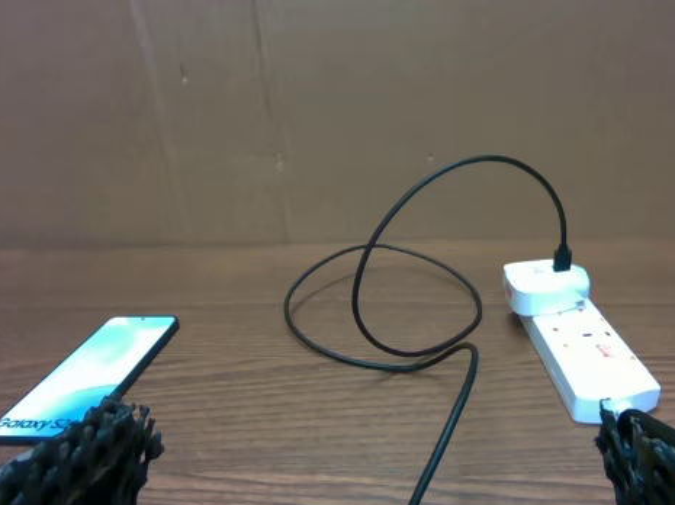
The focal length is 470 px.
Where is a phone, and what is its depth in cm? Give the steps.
Location: (77, 380)
Edge pixels: (19, 445), (160, 315)
Apparent size = √((160 − 19)² + (445 − 315)²) = 192 px
True size ≈ 15.9 cm
Depth = focal length × true size ÷ apparent size = 470 × 15.9 ÷ 192 = 38.9 cm
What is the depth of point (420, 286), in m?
0.51
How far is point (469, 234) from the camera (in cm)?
62.3
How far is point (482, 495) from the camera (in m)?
0.28
